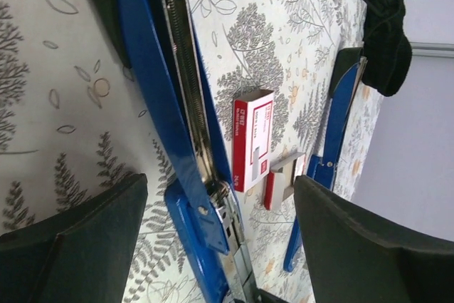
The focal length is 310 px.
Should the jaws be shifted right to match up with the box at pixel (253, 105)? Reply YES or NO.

YES

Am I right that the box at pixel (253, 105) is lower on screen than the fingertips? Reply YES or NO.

NO

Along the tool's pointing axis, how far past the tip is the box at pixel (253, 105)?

6.6 centimetres

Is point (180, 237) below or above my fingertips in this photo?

below

